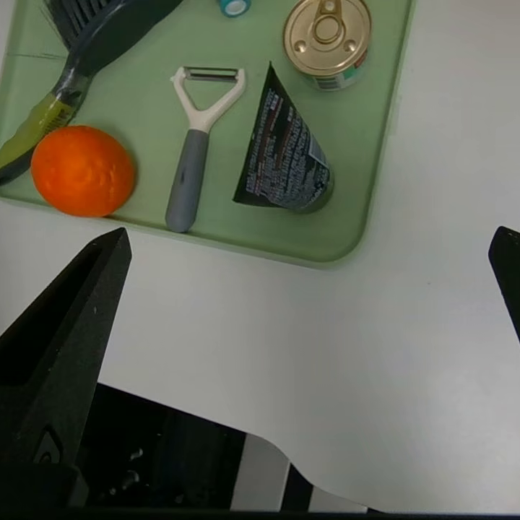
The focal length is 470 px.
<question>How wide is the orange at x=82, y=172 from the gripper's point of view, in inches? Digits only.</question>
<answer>3.1</answer>
